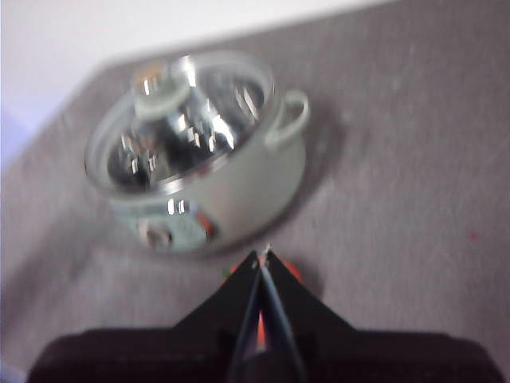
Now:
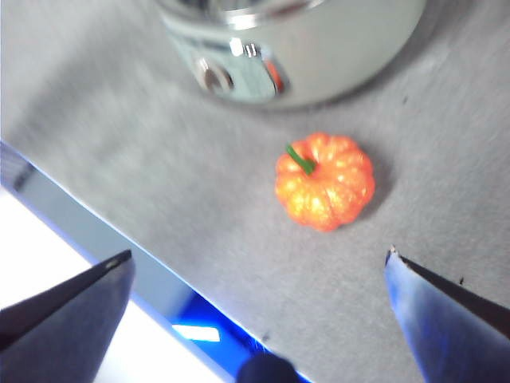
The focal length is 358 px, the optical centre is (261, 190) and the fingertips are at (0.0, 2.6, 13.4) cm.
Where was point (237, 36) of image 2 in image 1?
[171, 198]
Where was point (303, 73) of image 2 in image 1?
[226, 216]
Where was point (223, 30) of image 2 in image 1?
[159, 196]
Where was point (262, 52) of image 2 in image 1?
[191, 205]
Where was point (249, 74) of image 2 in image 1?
[184, 226]
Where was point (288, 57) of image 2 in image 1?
[213, 205]
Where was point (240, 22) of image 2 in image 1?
[172, 187]
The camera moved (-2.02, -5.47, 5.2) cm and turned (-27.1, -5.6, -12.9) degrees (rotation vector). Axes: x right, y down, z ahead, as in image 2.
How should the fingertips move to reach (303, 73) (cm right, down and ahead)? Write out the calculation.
In image 1: (226, 216)
Lens distortion: small
Corrected for the turn = (226, 216) rotated by (27.1, 5.6, 12.9) degrees = (275, 35)
Disparity in y = 35 − 73 = -38 px
Pixels from centre = 35 − 190 = -155 px
Depth = (focal length × move down − pixels from centre × move ahead) / disparity = (358 × (-5.47) − (-155) × 5.2) / (-38) = (-1958.26 − (-806)) / (-38) = -1152.26 / (-38) = 30.3 cm
Right of the camera = (x − centre x) × depth / focal length = (303 − 261) × 30.3 / 358 = 3.6 cm
Down from the camera = (y − centre y) × depth / focal length = (73 − 190) × 30.3 / 358 = -9.9 cm
Offset = (right, down, depth) − fingertips = (3.6, -9.9, 30.3) − (0.0, 2.6, 13.4) = (3.6, -12.5, 16.9) cm
Would closing now pinch that exact spot? no
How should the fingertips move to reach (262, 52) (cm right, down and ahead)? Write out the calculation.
In image 1: (191, 205)
Lens distortion: small
Corrected for the turn = (191, 205) rotated by (27.1, 5.6, 12.9) degrees = (240, 14)
Disparity in y = 14 − 52 = -38 px
Pixels from centre = 14 − 190 = -176 px
Depth = (focal length × move down − pixels from centre × move ahead) / disparity = (358 × (-5.47) − (-176) × 5.2) / (-38) = (-1958.26 − (-915.2)) / (-38) = -1043.06 / (-38) = 27.4 cm
Right of the camera = (x − centre x) × depth / focal length = (262 − 261) × 27.4 / 358 = 0.1 cm
Down from the camera = (y − centre y) × depth / focal length = (52 − 190) × 27.4 / 358 = -10.6 cm
Offset = (right, down, depth) − fingertips = (0.1, -10.6, 27.4) − (0.0, 2.6, 13.4) = (0.1, -13.2, 14.0) cm
Would closing now pinch that exact spot? no
